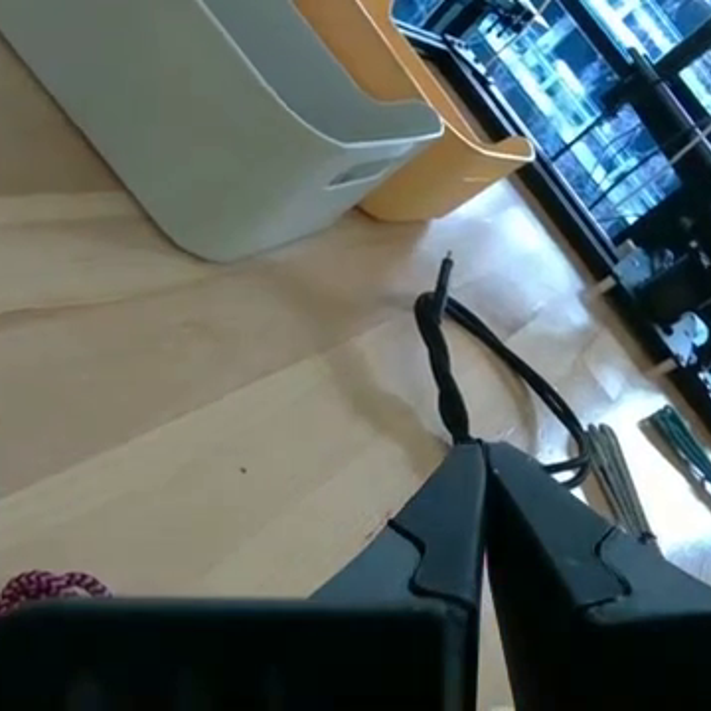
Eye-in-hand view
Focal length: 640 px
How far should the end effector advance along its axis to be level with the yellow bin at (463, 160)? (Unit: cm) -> About 28 cm
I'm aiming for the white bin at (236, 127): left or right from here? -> Left
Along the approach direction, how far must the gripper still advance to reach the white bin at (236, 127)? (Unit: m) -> About 0.14 m
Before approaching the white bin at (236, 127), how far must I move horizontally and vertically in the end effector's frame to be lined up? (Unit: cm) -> 7 cm left, then 6 cm up
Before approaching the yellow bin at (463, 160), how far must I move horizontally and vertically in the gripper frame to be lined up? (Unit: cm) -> 1 cm right, then 4 cm up
